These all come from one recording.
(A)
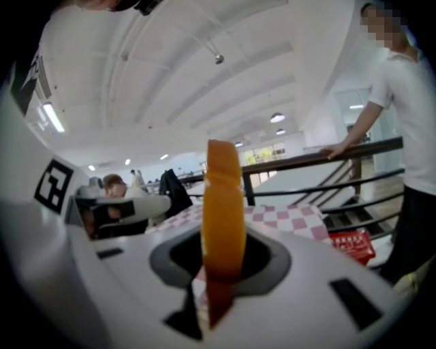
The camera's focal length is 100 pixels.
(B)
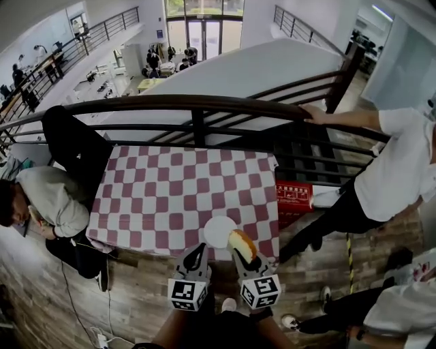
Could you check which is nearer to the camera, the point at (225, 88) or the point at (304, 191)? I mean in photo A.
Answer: point at (304, 191)
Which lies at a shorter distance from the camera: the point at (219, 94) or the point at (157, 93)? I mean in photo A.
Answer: point at (157, 93)
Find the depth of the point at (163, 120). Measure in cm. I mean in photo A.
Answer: 392
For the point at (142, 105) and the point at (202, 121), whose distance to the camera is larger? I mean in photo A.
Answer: point at (202, 121)
